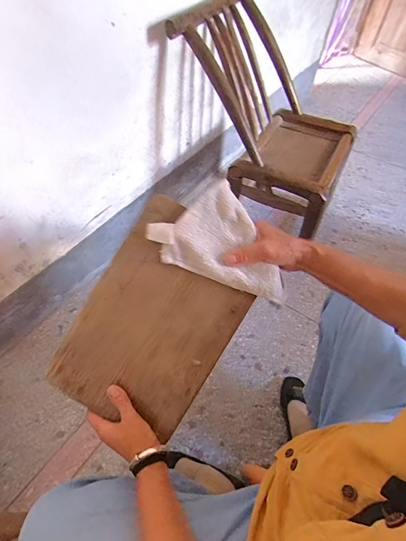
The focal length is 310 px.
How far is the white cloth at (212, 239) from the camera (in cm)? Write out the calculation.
Opposite edges: (208, 187), (281, 305)
Physical size ≈ 19.8 cm
Apparent size = √((281 − 208)² + (305 − 187)²) = 139 px
Depth = focal length × physical size ÷ apparent size = 310 × 19.8 ÷ 139 = 44.2 cm
